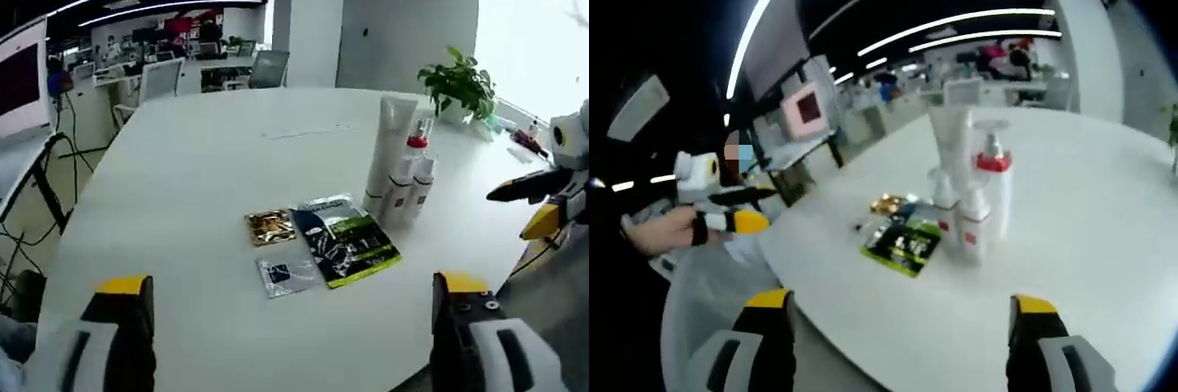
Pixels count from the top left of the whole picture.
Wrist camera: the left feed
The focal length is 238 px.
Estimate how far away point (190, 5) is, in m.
3.950
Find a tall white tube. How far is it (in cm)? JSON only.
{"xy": [388, 147], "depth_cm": 31.3}
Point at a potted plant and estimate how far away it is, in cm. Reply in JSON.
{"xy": [460, 85], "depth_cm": 79.6}
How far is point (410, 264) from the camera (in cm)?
27.9
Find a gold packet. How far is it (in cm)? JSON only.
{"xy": [269, 227], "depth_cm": 33.3}
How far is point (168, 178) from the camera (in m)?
0.420
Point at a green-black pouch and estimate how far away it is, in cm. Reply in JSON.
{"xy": [348, 240], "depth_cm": 31.5}
